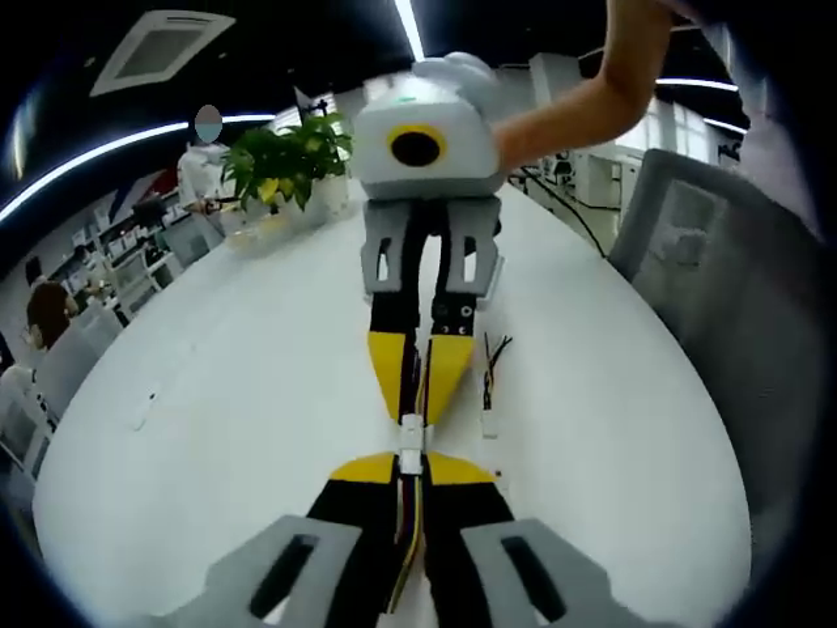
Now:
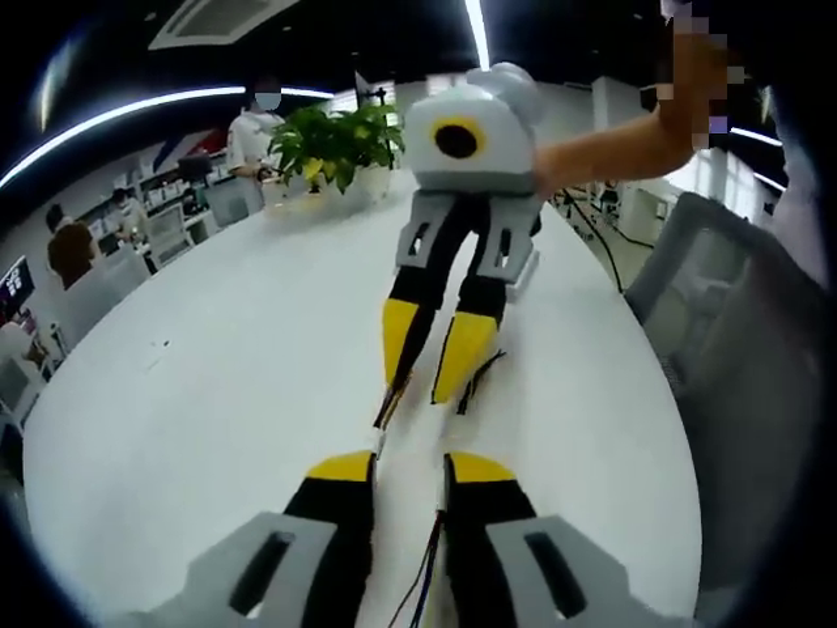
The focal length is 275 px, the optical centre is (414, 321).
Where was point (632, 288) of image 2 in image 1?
[614, 252]
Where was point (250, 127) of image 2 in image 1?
[197, 161]
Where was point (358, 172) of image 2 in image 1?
[315, 185]
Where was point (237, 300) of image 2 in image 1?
[216, 337]
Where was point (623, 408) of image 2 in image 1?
[635, 368]
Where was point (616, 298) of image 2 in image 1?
[601, 265]
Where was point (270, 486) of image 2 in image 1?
hidden
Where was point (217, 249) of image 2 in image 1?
[186, 289]
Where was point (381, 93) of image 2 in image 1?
[322, 105]
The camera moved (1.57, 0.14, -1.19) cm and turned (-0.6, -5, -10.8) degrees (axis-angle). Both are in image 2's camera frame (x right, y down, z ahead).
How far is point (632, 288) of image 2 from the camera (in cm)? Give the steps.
Same point in image 1: (614, 252)
Lens distortion: too large to triangulate
Estimated depth: about 26.9 cm
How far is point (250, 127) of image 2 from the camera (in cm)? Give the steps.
Same point in image 1: (197, 161)
Lens distortion: too large to triangulate
Estimated depth: about 103.4 cm
